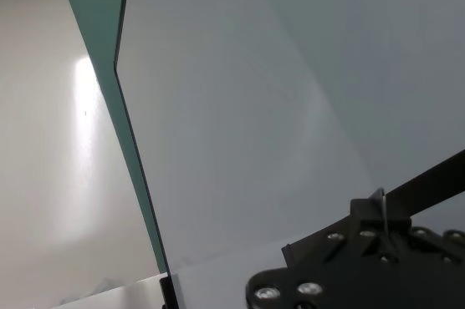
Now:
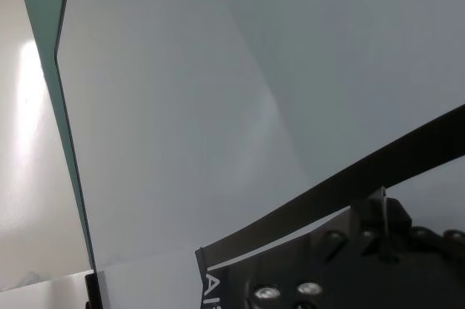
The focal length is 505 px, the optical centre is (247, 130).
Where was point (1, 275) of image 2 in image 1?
[76, 283]
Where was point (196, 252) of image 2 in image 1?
[283, 249]
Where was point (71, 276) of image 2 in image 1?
[144, 281]
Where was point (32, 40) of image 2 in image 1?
[86, 56]
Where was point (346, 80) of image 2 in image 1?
[453, 65]
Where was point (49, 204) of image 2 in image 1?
[115, 212]
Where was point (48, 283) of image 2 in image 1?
[122, 289]
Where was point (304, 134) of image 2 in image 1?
[404, 123]
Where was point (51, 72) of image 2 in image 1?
[105, 84]
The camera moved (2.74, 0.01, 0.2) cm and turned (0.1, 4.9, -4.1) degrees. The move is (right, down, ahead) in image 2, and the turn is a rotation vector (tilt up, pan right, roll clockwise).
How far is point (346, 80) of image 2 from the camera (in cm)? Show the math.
Same point in image 1: (453, 65)
Lens distortion: small
Without the rotation = (453, 65) rotated by (-0.1, -4.9, 4.1) degrees = (408, 81)
Shift in x = 408 - 346 = 62 px
Pixels from centre = 408 - 247 = 161 px
Depth = (focal length · move right - pixels from centre · move ahead) / shift = (505 · 2.74 - 161 · 0.2) / 62 = (1383.7 - 32.2) / 62 = 1351.5 / 62 = 21.8 cm
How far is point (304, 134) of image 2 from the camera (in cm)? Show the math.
Same point in image 1: (404, 123)
Lens distortion: small
Without the rotation = (404, 123) rotated by (-0.1, -4.9, 4.1) degrees = (358, 133)
Shift in x = 358 - 304 = 54 px
Pixels from centre = 358 - 247 = 111 px
Depth = (focal length · move right - pixels from centre · move ahead) / shift = (505 · 2.74 - 111 · 0.2) / 54 = (1383.7 - 22.2) / 54 = 1361.5 / 54 = 25.2 cm
